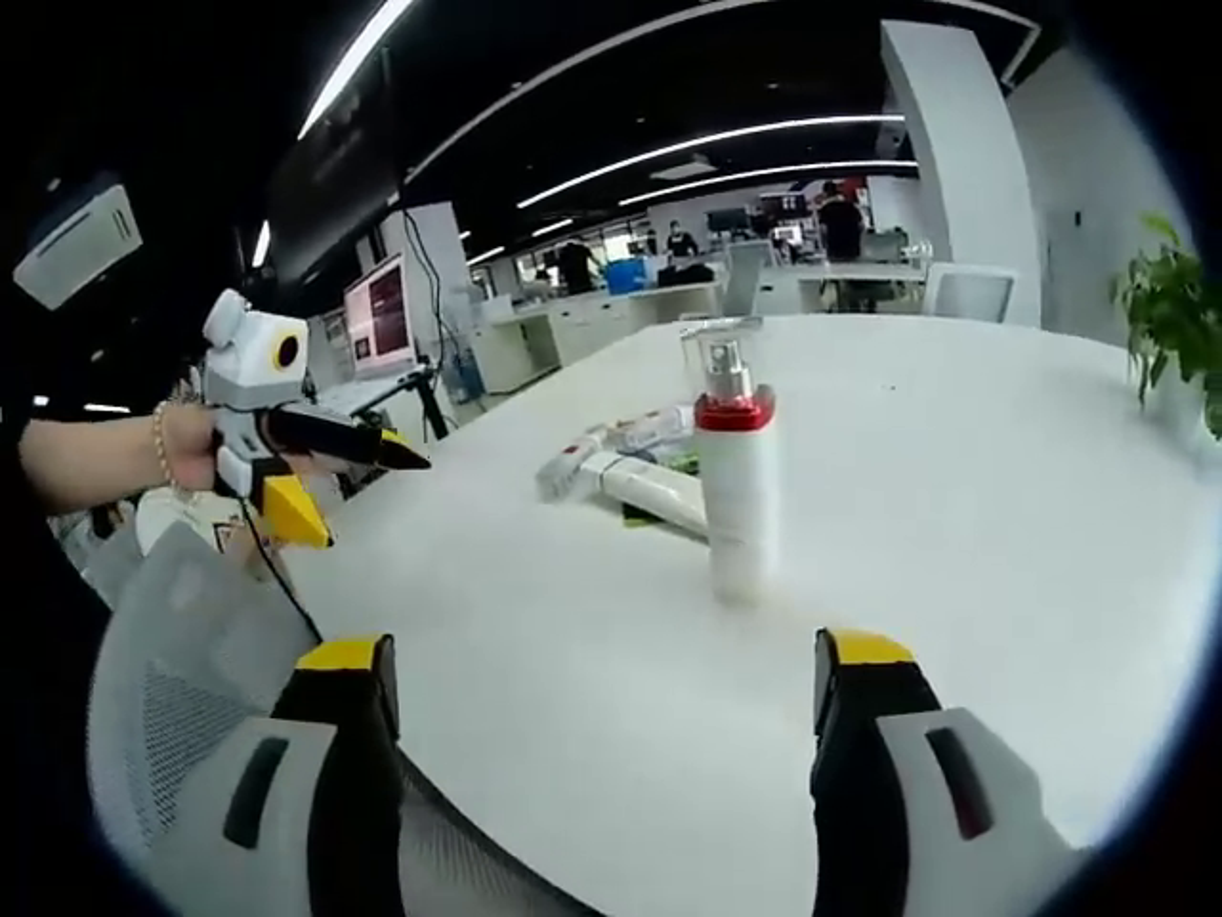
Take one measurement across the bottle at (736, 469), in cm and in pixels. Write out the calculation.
Real size ≈ 4.1 cm
Edges: (700, 471), (777, 468)
Size in the image = √((777 − 700)² + (471 − 468)²) = 77 px
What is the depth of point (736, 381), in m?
0.183
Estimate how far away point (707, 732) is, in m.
0.165
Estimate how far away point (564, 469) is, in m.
0.417
